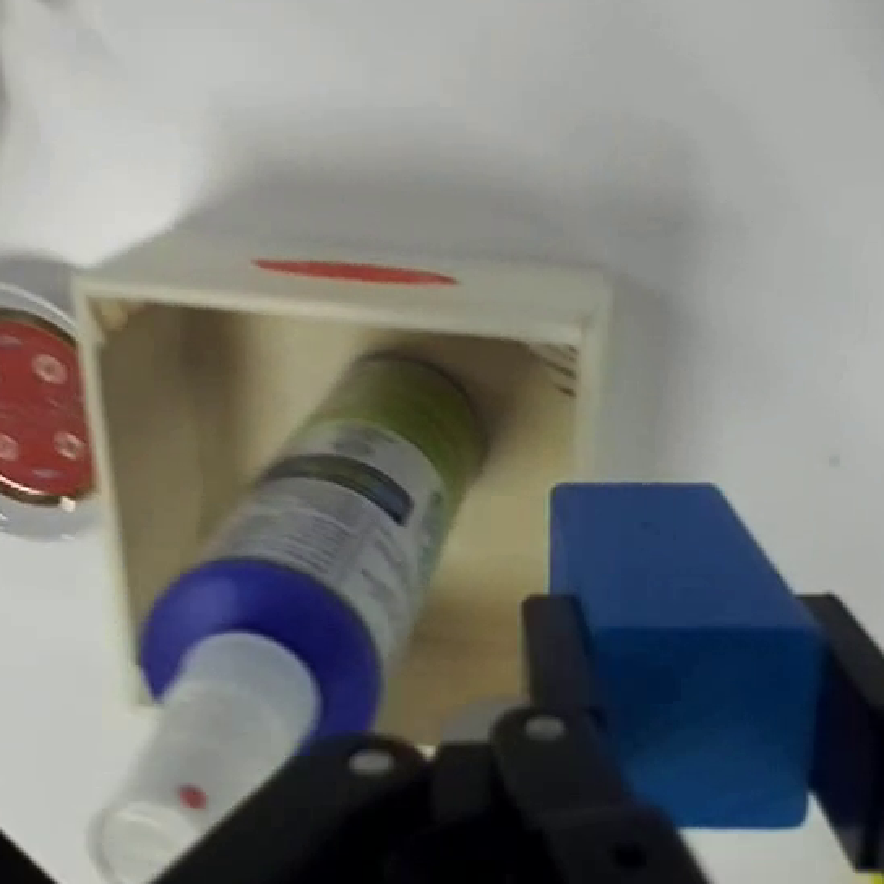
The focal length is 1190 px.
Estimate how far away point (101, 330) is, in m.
0.316
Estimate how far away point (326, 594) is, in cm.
24.9
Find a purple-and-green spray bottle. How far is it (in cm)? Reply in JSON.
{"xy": [336, 527], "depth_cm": 26.5}
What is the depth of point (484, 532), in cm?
38.1
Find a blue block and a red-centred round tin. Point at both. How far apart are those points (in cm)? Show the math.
Blue block: at (685, 565), depth ≈ 16.7 cm
Red-centred round tin: at (10, 403), depth ≈ 38.5 cm
Offset in the image plane ≈ 18.5 cm
Depth offset = 38.5 - 16.7 = 21.8 cm
Distance = √(offset in the image plane² + depth offset²) = √(18.5² + 21.8²) = 28.6 cm
